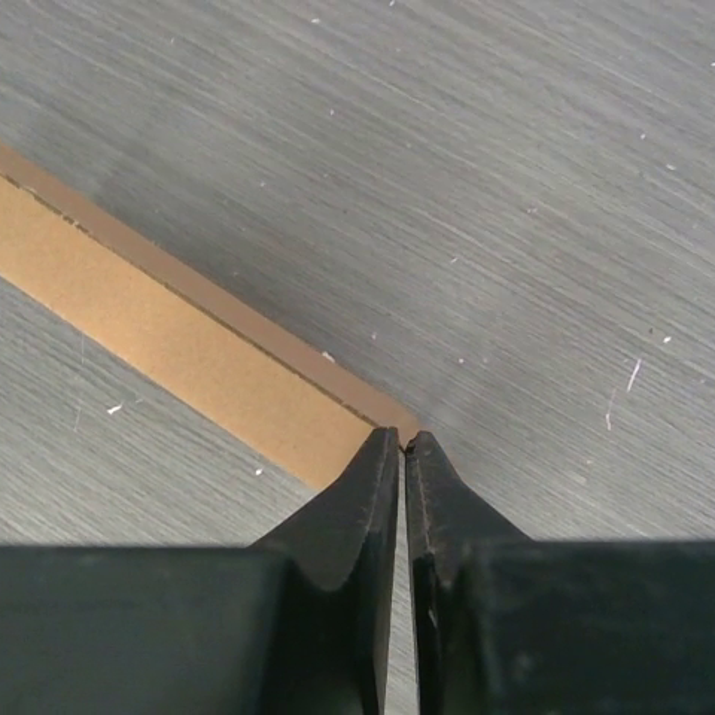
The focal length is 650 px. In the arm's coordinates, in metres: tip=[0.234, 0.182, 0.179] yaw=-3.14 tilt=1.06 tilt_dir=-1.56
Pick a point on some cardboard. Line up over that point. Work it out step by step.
Cardboard: pixel (148, 309)
Where the gripper would land: (407, 466)
Offset right in the picture ≈ -0.073 m
Offset up in the picture ≈ 0.041 m
Picture right, in the arm's axes = (cos(yaw), sin(yaw)) = (cos(-3.14), sin(-3.14)) = (-1.000, -0.002)
Picture up, in the arm's axes = (-sin(yaw), cos(yaw)) = (0.002, -1.000)
Move = offset right · picture right + offset up · picture up = -0.073 · (-1.000, -0.002) + 0.041 · (0.002, -1.000) = (0.073, -0.041) m
New position = tip + move = (0.234, 0.182) + (0.073, -0.041) = (0.307, 0.141) m
Distance to move = √(0.073² + (-0.041)²) = 0.084 m
Already lined up (within 0.02 m)? 0.084 ≥ 0.02, so no
